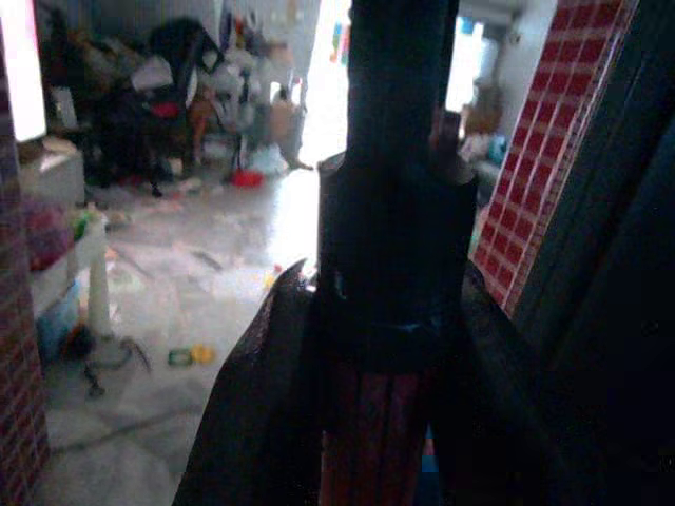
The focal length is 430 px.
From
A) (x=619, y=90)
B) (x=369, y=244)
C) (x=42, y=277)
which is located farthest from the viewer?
(x=42, y=277)

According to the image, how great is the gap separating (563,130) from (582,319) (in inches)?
13.52

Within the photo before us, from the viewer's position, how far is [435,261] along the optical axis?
0.200ft

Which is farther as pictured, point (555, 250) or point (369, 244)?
point (555, 250)

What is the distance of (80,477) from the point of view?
0.96m

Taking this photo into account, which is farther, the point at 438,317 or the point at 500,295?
the point at 500,295

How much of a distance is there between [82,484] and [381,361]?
3.839 feet

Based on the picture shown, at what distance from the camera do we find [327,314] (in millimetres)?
67

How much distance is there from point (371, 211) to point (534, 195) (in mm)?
799

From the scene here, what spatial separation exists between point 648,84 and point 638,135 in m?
0.07

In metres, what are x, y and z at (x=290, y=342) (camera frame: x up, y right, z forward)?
(-0.013, -0.007, 0.063)

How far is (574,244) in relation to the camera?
0.73m

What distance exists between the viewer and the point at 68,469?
0.97 metres

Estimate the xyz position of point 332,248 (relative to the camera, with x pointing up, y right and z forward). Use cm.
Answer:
(0.0, -0.1, 6.4)

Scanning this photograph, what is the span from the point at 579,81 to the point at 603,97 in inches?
2.57

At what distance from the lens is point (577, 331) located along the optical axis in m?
0.80

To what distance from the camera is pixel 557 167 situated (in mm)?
723

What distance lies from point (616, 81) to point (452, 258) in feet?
2.45

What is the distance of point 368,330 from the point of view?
64 mm

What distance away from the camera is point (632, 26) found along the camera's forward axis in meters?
0.63

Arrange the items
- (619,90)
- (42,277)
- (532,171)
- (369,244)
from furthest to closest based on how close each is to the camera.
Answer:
(42,277) → (532,171) → (619,90) → (369,244)

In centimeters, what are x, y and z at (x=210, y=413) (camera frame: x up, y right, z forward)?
(-2.3, -1.9, 6.1)

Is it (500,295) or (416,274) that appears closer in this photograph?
(416,274)
